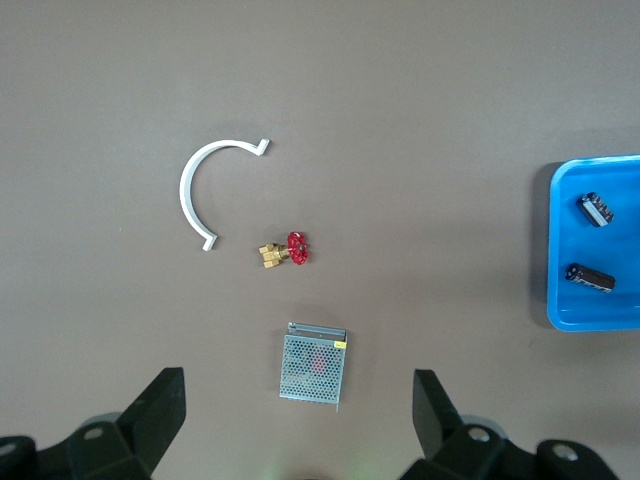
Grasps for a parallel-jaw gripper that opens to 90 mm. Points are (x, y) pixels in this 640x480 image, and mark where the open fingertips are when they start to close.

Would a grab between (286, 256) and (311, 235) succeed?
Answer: Yes

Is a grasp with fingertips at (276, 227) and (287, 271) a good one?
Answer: No

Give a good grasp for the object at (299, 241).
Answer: [[285, 250], [311, 241]]

